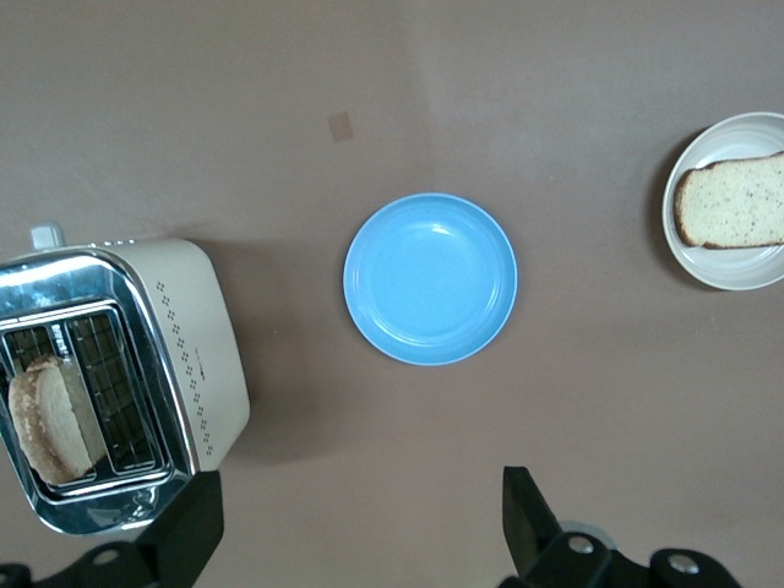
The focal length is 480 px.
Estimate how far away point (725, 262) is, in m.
0.56
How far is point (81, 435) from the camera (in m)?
0.39
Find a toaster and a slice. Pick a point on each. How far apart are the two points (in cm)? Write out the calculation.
Toaster: at (131, 311), depth ≈ 38.3 cm
Slice: at (728, 201), depth ≈ 54.2 cm
Difference across the image ≈ 61.0 cm
Depth difference = 54.2 - 38.3 = 15.9 cm
Distance = √(difference across the image² + depth difference²) = √(61.0² + 15.9²) = 63.0 cm
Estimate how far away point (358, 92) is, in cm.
52.8
